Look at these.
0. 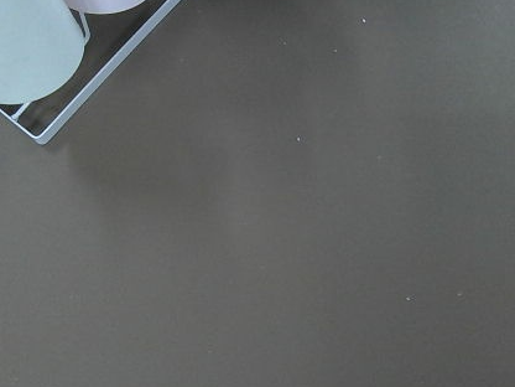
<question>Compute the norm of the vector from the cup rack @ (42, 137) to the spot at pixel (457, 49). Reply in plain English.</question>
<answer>The distance of the cup rack @ (42, 137) from the spot at pixel (457, 49) is about 11.5 inches.</answer>
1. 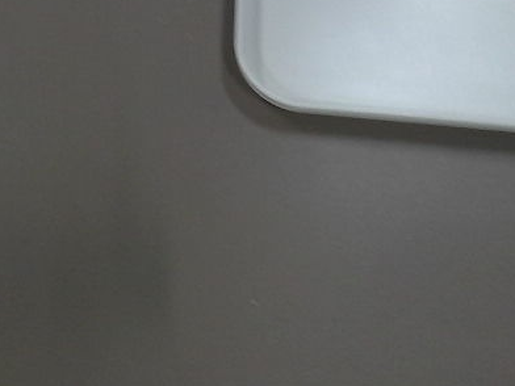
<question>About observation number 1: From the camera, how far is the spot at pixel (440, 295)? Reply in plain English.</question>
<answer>The spot at pixel (440, 295) is at a depth of 11.9 inches.</answer>
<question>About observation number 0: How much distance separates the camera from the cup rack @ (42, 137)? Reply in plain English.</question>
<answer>The cup rack @ (42, 137) has a depth from the camera of 14.8 inches.</answer>
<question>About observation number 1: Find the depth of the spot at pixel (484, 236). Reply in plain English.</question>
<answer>The spot at pixel (484, 236) appears at a camera distance of 12.4 inches.</answer>
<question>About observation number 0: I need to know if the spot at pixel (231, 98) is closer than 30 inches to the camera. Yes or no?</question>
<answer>yes</answer>
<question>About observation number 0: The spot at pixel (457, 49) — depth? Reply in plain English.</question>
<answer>The spot at pixel (457, 49) has a depth from the camera of 16.1 inches.</answer>
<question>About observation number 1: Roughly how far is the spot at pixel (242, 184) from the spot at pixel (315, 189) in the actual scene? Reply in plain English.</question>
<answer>Going straight from the spot at pixel (242, 184) to the spot at pixel (315, 189) covers 1.5 inches.</answer>
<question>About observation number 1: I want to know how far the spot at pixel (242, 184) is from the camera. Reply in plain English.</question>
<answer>In camera coordinates, the spot at pixel (242, 184) has a depth of 11.8 inches.</answer>
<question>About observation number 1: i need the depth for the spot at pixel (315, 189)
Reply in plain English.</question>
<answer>The z-distance from the camera to the spot at pixel (315, 189) is 12.1 inches.</answer>
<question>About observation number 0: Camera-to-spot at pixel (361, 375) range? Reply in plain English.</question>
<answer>Along the camera's viewing axis, the spot at pixel (361, 375) is 14.3 inches out.</answer>
